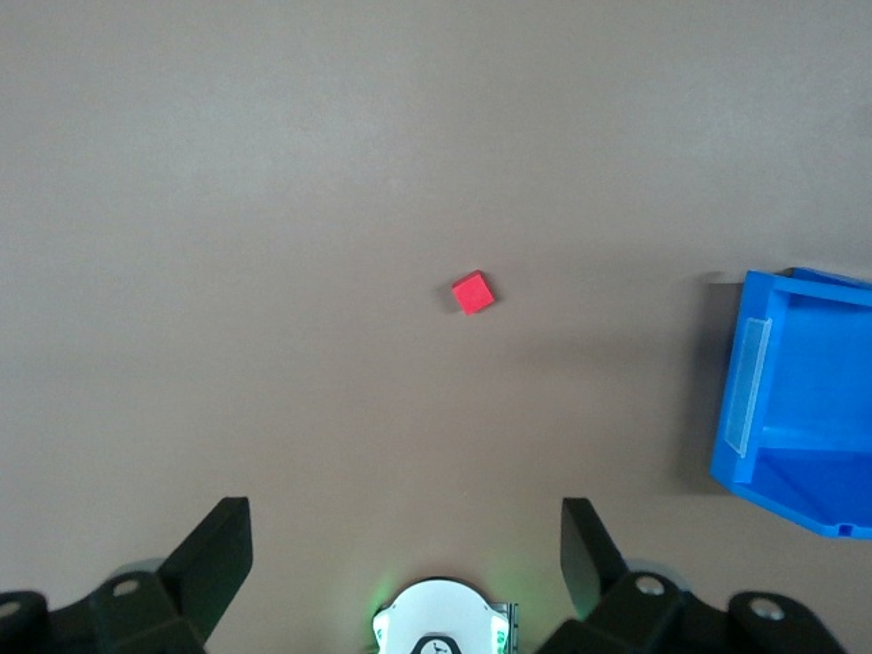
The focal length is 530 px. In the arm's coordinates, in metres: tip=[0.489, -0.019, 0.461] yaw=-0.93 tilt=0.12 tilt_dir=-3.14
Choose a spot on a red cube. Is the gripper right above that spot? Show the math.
Red cube: pixel (473, 296)
Spot straight below the gripper: (459, 314)
Gap right in the image ≈ 0.015 m
Gap up in the image ≈ 0.022 m
Image right, in the arm's axes = (cos(yaw), sin(yaw)) = (cos(-0.93), sin(-0.93)) = (0.598, -0.802)
Image up, in the arm's axes = (-sin(yaw), cos(yaw)) = (0.802, 0.598)
Move = gap right × image right + gap up × image up = 0.015 × (0.598, -0.802) + 0.022 × (0.802, 0.598) = (0.027, 0.001) m
Target = tip + move = (0.489, -0.019) + (0.027, 0.001) = (0.516, -0.018) m
Distance to move = √(0.027² + 0.001²) = 0.027 m
Lined up (within 0.02 m)? 0.027 ≥ 0.02, so no
